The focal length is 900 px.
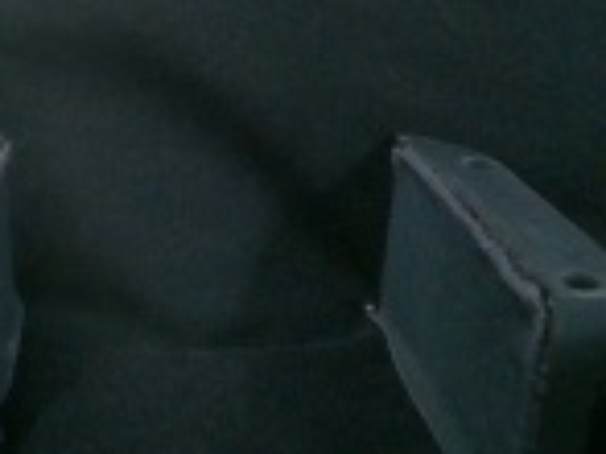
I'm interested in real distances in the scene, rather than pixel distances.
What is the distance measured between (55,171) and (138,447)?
1.79 inches

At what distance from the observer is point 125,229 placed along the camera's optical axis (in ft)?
0.41

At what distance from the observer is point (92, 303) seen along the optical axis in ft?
0.39

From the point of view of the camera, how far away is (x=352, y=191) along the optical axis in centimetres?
13.1

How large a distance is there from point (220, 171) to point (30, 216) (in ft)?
0.09

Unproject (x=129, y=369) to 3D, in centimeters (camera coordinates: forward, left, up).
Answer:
(10.8, 2.1, -1.7)

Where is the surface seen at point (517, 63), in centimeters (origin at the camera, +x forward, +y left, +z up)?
(14.4, -3.2, 2.5)

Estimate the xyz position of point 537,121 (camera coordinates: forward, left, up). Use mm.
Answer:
(140, -33, 16)

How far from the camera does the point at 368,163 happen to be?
134 mm

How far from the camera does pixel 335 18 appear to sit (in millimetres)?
146

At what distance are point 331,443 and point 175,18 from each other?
0.07 metres

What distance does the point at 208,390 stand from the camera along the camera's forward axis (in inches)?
4.17

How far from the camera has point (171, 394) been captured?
10.6 cm

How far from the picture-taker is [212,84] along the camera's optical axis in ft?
0.45

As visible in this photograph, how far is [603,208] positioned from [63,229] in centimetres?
7.6

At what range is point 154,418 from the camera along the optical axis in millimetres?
103
